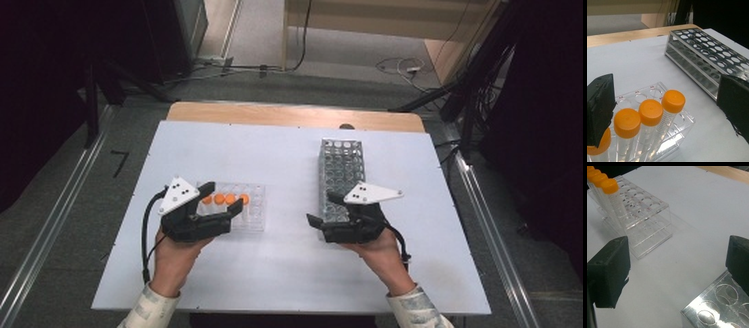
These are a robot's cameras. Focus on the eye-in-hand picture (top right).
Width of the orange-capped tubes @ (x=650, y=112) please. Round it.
Around 2 centimeters
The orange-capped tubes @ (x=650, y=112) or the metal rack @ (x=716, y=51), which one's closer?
The orange-capped tubes
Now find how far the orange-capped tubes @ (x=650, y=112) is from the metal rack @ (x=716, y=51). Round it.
Around 27 centimeters
